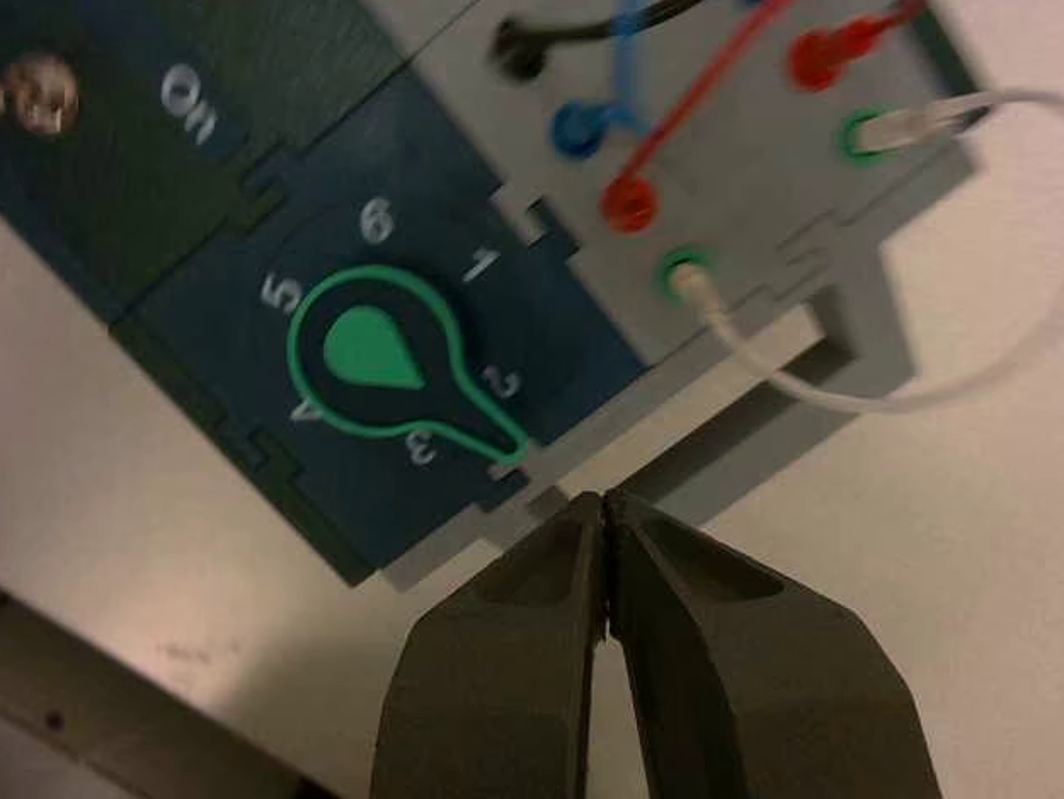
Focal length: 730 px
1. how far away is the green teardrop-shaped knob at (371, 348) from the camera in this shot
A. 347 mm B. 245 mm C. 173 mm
C.
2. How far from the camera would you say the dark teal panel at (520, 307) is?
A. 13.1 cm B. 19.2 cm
B.
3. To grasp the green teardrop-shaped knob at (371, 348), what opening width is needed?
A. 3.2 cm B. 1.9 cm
B.
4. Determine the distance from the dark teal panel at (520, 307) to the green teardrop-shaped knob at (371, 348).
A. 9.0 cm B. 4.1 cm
B.
